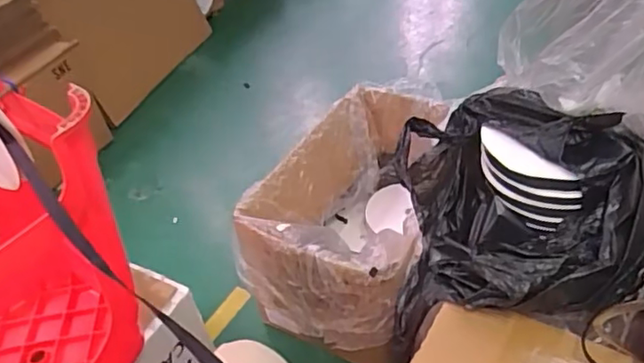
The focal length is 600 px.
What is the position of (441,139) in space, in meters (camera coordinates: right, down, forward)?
(0.184, -0.065, 0.909)

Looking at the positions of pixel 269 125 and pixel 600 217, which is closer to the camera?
pixel 600 217

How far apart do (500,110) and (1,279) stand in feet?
2.862

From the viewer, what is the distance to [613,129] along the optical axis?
75.3cm

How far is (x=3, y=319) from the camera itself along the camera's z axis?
3.327ft

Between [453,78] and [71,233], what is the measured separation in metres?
1.582

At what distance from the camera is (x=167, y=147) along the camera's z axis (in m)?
2.051

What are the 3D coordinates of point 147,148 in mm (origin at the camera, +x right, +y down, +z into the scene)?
(-529, -101, 1858)

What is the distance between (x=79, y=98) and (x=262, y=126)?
137.0cm

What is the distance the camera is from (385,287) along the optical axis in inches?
38.60

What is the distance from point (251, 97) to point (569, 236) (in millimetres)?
1519

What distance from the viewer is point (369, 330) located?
106.4 cm

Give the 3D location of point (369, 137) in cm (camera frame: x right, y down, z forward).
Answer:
(11.0, -10.3, 139.5)

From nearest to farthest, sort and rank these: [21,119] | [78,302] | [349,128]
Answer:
1. [21,119]
2. [78,302]
3. [349,128]

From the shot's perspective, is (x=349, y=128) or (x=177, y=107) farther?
(x=177, y=107)

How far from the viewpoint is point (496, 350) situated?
2.198ft

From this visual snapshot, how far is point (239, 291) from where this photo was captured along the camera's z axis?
4.603 ft

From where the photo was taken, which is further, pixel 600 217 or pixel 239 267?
pixel 239 267

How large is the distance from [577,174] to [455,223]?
0.172 meters

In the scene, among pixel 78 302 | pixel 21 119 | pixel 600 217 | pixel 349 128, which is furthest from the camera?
pixel 349 128

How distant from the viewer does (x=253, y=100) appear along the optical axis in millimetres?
2104

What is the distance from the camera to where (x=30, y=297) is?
104.7 centimetres

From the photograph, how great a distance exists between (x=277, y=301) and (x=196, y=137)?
39.48 inches
